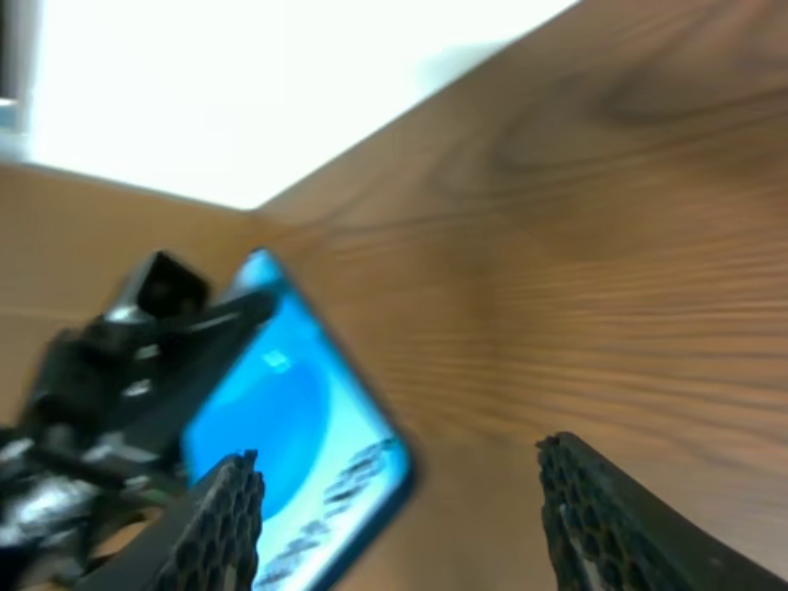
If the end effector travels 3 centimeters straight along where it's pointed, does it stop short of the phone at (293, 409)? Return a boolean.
true
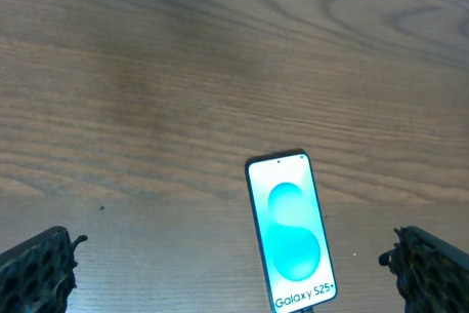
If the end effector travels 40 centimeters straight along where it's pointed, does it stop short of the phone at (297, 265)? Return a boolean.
false
